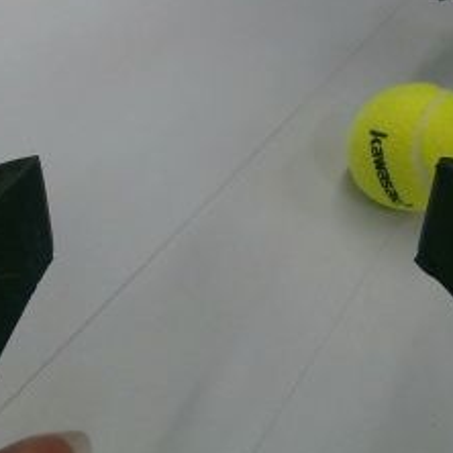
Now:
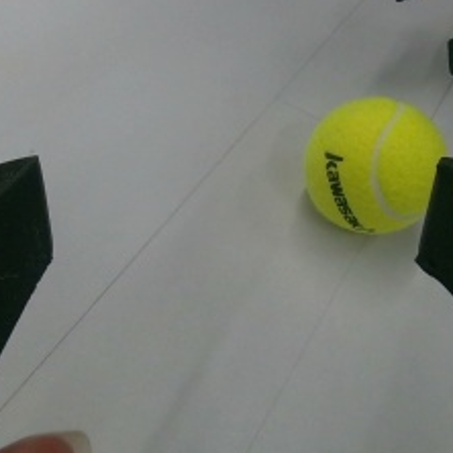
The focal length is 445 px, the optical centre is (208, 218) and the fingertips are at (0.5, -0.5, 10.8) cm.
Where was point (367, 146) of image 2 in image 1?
[411, 123]
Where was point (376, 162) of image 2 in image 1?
[419, 138]
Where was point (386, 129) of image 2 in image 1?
[429, 109]
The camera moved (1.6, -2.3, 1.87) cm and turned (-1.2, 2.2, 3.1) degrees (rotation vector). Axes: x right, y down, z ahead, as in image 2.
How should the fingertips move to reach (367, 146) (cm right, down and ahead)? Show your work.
Match in image 1: (411, 123)
Lens distortion: small
With the camera's turn undone = (411, 123) rotated by (1.2, -2.2, -3.1) degrees = (386, 105)
Shift in y = 105 - 146 = -41 px
Pixels from centre = 105 - 218 = -113 px
Depth = (focal length · move down - pixels from centre · move ahead) / shift = (445 · (-2.3) - (-113) · 1.87) / (-41) = (-1023.5 - (-211.31)) / (-41) = -812.19 / (-41) = 19.8 cm
Right of the camera = (x - centre x) · depth / focal length = (367 - 208) · 19.8 / 445 = 7.1 cm
Down from the camera = (y - centre y) · depth / focal length = (146 - 218) · 19.8 / 445 = -3.2 cm
Offset = (right, down, depth) - fingertips = (7.1, -3.2, 19.8) - (0.5, -0.5, 10.8) = (6.6, -2.7, 9.0) cm
If I closed now, would that point be between the fingertips? no
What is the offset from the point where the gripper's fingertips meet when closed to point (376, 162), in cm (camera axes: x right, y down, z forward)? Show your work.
Match in image 1: (419, 138)
Lens distortion: small
With the camera's turn undone = (419, 138) rotated by (1.2, -2.2, -3.1) degrees = (394, 119)
Shift in y = 119 - 162 = -43 px
Pixels from centre = 119 - 218 = -99 px
Depth = (focal length · move down - pixels from centre · move ahead) / shift = (445 · (-2.3) - (-99) · 1.87) / (-43) = (-1023.5 - (-185.13)) / (-43) = -838.37 / (-43) = 19.5 cm
Right of the camera = (x - centre x) · depth / focal length = (376 - 208) · 19.5 / 445 = 7.4 cm
Down from the camera = (y - centre y) · depth / focal length = (162 - 218) · 19.5 / 445 = -2.5 cm
Offset = (right, down, depth) - fingertips = (7.4, -2.5, 19.5) - (0.5, -0.5, 10.8) = (6.9, -2.0, 8.7) cm
If I closed now, would that point be between the fingertips? no
